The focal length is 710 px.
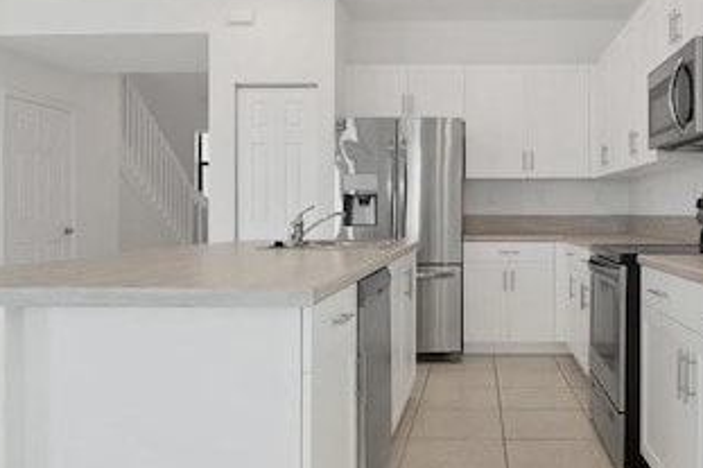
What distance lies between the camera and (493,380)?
448 centimetres

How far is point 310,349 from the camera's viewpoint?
1560mm

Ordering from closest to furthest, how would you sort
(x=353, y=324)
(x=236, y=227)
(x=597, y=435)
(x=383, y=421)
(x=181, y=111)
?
(x=353, y=324), (x=383, y=421), (x=597, y=435), (x=236, y=227), (x=181, y=111)

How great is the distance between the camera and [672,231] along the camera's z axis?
14.2 feet

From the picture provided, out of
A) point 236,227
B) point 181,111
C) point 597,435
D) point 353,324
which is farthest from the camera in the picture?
point 181,111

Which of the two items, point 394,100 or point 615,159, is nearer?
point 615,159

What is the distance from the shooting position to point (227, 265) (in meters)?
2.17

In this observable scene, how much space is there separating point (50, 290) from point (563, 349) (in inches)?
171

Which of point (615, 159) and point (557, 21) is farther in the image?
point (557, 21)

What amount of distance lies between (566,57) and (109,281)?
4811 mm

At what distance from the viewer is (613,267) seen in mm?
2891

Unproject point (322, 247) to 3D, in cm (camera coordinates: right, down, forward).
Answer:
(-13, 6, 338)

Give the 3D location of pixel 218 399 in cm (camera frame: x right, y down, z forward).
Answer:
(-28, 36, 157)

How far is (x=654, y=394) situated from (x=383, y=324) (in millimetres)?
1046

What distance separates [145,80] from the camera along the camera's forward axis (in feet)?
27.8

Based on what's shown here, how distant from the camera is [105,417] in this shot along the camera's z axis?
1.60 metres

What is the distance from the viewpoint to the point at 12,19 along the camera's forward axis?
5.32 m

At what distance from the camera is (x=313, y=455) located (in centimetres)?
159

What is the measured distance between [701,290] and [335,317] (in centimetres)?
108

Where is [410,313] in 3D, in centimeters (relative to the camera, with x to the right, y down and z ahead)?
(34, 44, 399)

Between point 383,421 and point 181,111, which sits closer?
point 383,421

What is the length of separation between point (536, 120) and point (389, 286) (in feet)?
9.82

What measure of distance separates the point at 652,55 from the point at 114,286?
10.2ft
